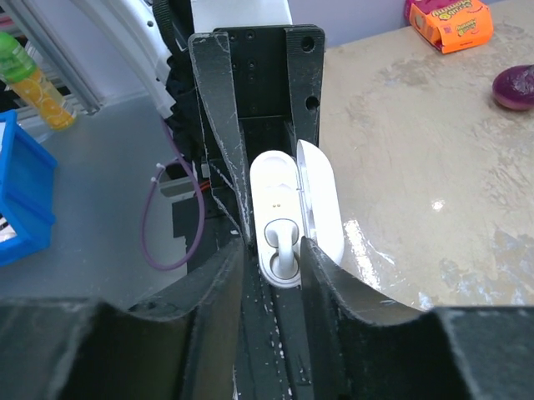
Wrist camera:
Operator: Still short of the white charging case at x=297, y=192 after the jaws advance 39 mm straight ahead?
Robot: No
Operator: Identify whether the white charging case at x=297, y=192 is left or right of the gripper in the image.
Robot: Right
